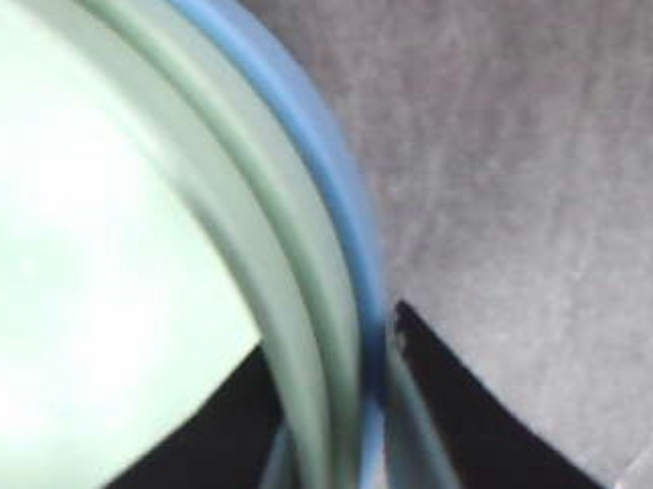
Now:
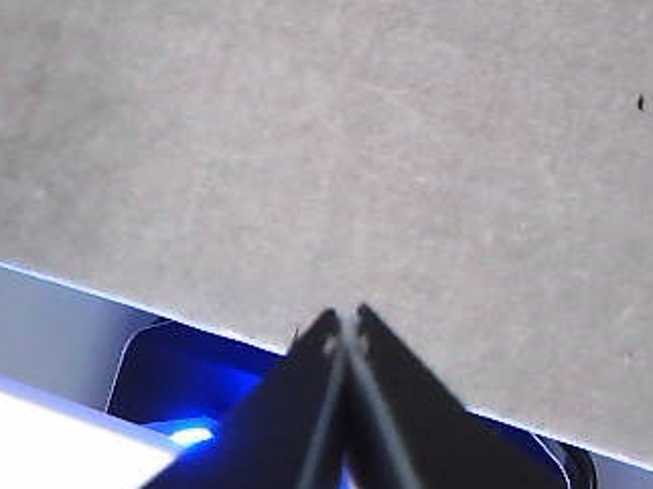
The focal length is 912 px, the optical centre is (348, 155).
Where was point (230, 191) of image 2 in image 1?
out of view
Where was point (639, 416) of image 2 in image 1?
out of view
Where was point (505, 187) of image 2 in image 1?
out of view
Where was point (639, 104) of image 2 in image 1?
out of view
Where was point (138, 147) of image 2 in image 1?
out of view
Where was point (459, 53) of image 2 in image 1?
out of view
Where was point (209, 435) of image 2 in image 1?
on the gripper
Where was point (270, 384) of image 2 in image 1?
on the gripper
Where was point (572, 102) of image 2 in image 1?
out of view
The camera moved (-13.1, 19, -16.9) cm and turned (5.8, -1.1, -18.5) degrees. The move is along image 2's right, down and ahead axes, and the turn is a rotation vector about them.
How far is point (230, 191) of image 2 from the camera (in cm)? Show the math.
Match in image 1: out of view, so can't triangulate
Estimated depth ≈ 38.6 cm
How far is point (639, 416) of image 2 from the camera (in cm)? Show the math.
Match in image 1: out of view, so can't triangulate
Estimated depth ≈ 33.6 cm
